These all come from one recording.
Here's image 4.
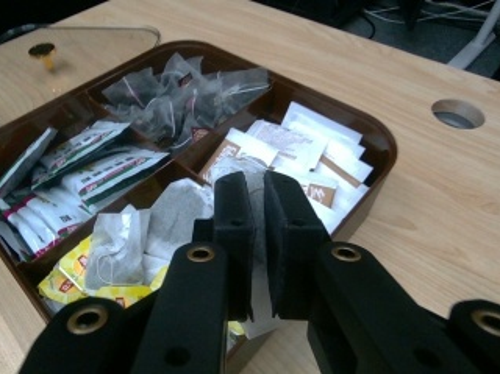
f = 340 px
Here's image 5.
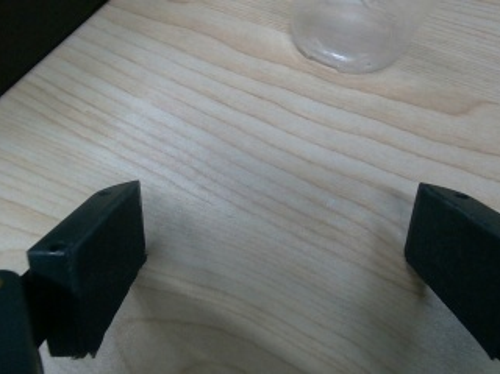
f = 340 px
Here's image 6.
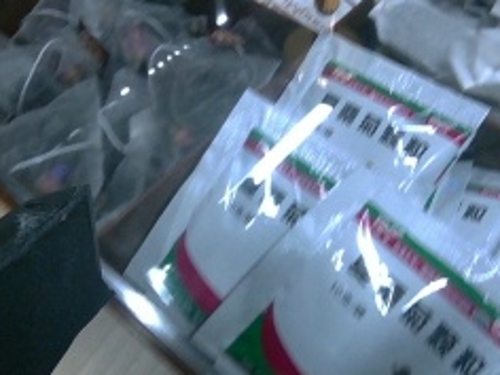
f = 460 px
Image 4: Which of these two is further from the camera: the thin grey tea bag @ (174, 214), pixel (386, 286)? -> thin grey tea bag @ (174, 214)
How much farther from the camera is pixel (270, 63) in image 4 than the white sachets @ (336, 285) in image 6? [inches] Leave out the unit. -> 12.3
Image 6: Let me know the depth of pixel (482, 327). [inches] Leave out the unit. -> 4.5
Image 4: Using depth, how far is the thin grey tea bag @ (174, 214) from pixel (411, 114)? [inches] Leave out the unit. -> 11.0
